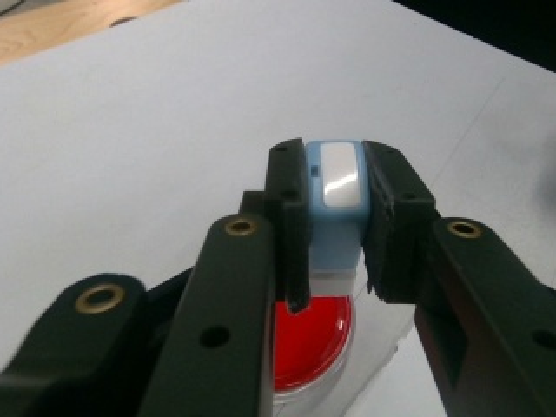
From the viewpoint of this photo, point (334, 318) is 17.6 centimeters away.
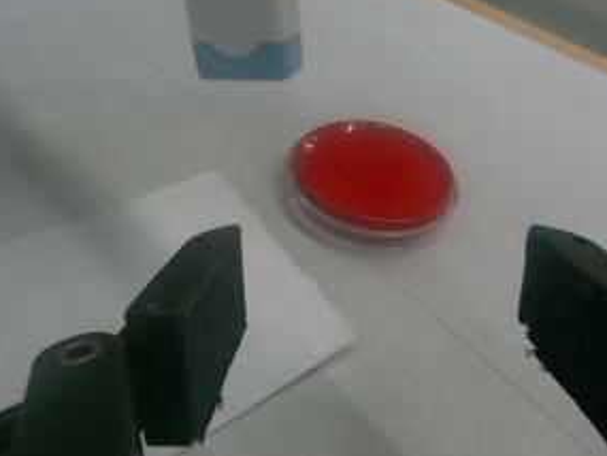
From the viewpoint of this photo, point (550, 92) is 31.3 centimeters away.
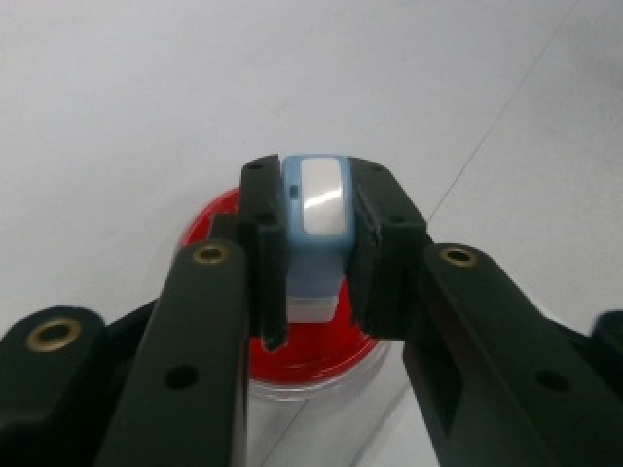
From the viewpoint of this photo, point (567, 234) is 19.0 centimeters away.
